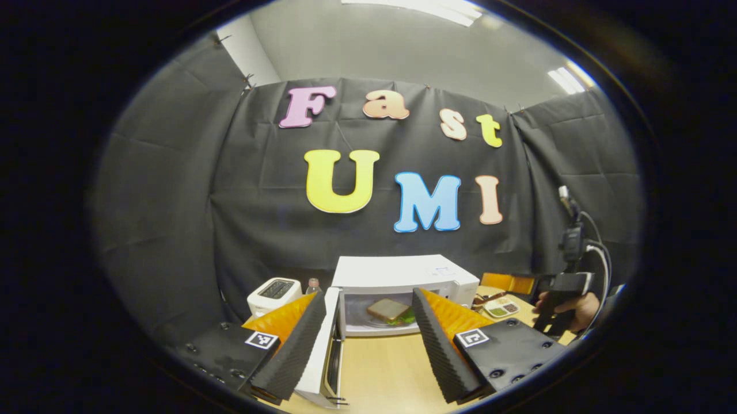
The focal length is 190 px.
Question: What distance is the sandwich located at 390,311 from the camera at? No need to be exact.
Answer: ~0.55m.

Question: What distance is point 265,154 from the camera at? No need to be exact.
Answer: ~0.74m.

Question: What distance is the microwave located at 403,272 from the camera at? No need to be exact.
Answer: ~0.53m.

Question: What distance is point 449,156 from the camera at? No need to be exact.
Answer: ~0.90m.

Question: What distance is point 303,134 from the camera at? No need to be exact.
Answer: ~0.80m.

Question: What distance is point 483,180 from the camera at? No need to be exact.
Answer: ~0.91m.

